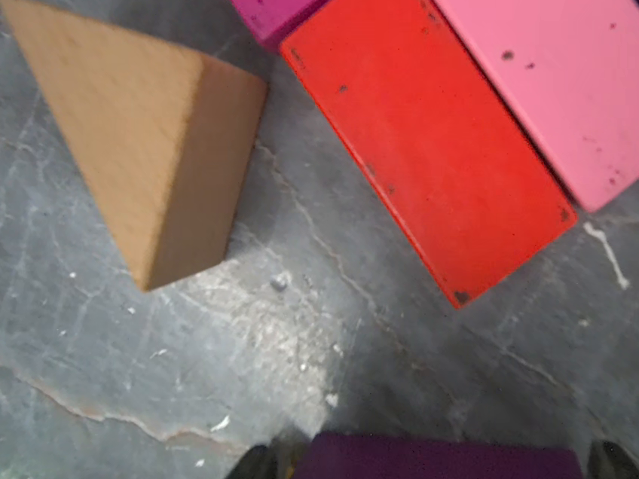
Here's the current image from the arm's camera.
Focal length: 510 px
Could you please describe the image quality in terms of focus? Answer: Somewhat soft and slightly blurry
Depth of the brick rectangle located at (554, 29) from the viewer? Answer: It's roughly 8.3 cm from the lens.
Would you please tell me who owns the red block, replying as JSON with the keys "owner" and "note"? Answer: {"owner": null, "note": "The photo can't show who owns it."}
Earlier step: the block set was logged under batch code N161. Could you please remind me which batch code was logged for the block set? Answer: N161
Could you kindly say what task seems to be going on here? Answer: Handling or arranging blocks, it seems
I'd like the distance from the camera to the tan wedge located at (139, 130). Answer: Approximately 9.5 cm.
